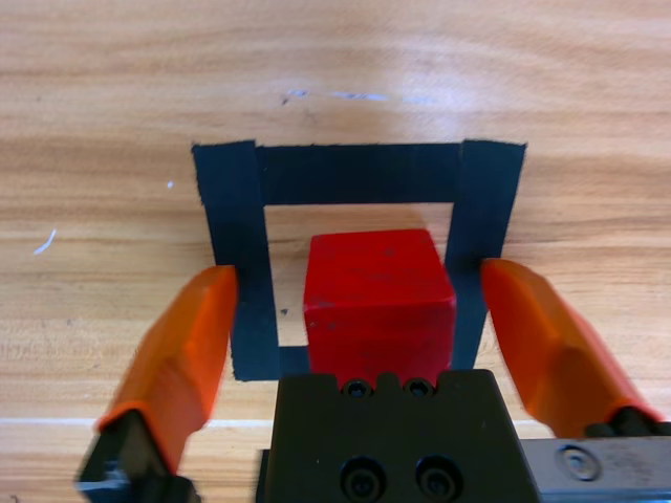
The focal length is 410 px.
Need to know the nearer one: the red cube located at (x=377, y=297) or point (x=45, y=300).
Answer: I'd say the red cube located at (x=377, y=297).
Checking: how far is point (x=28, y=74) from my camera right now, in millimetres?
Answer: Looks like 116mm.
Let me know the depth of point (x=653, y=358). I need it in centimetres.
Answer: Looks like 17.1cm.
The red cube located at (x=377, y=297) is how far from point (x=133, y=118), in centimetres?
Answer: I get 8.9cm.
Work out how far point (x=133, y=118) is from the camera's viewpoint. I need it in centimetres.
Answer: The depth is 12.2cm.
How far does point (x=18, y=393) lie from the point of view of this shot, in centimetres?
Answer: Approximately 18.5cm.
